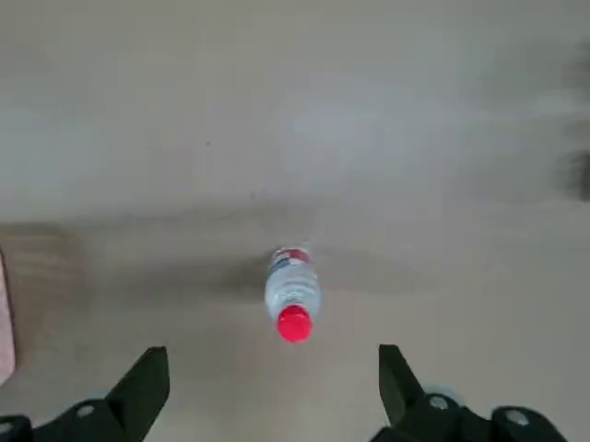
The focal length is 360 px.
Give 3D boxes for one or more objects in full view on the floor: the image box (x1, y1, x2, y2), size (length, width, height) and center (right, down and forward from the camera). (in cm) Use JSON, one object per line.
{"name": "clear plastic bottle", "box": [265, 247, 321, 343], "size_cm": [6.0, 5.4, 19.2], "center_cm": [-0.2, 7.9, 44.3]}

